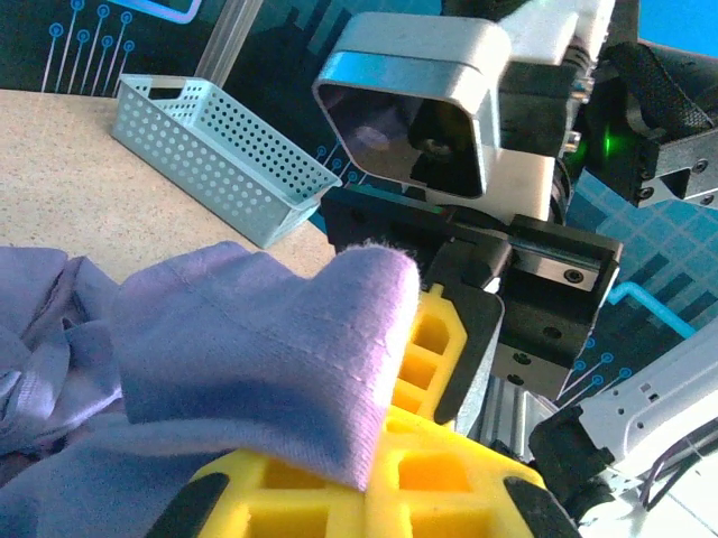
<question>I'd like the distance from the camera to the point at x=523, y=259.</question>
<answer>0.15 meters, roughly.</answer>
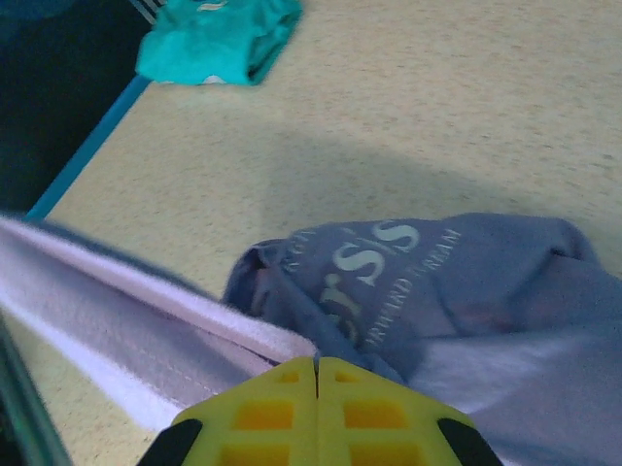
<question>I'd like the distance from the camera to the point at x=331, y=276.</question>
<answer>0.26 meters, roughly.</answer>
